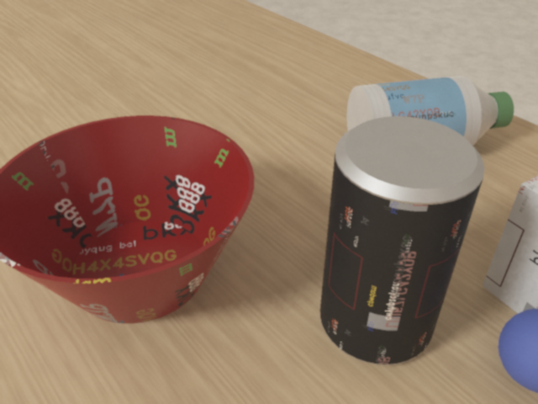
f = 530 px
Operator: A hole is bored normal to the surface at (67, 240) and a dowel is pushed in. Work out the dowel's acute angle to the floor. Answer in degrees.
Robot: 25
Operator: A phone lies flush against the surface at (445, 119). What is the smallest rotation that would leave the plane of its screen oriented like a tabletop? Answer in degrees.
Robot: 62
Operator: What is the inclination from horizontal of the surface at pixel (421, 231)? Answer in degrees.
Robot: 90
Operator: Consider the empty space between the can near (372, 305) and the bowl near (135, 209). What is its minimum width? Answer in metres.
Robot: 0.044
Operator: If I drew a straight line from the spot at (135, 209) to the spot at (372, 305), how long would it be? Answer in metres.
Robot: 0.189
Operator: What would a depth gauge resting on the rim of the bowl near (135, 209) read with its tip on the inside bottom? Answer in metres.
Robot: 0.066
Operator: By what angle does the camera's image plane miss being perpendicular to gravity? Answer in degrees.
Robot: 51
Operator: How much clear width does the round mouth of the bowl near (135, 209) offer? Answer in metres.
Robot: 0.145
